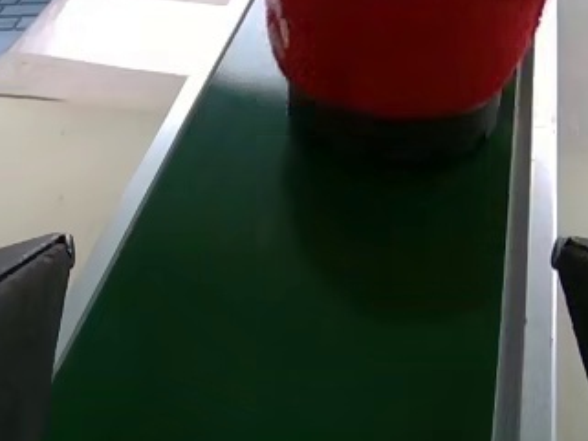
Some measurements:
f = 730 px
**Depth check: is the surface at (495, 103) in front of the surface at (19, 139) from the camera's point of view? True or false?**
True.

**Checking: how far is the surface at (176, 152) from my camera right now?**
0.179 metres.

**If you stretched a string from the surface at (19, 139) straight to the surface at (495, 103), how long would it be?**
0.173 metres.

**Depth to the surface at (171, 301), please.**
0.146 metres.

**Depth reading at the surface at (275, 359)?**
0.135 metres.

**Can you tell how far the surface at (332, 326) is from the camera?**
0.139 metres.

**Camera-to-surface at (286, 348) range?**
0.136 metres.

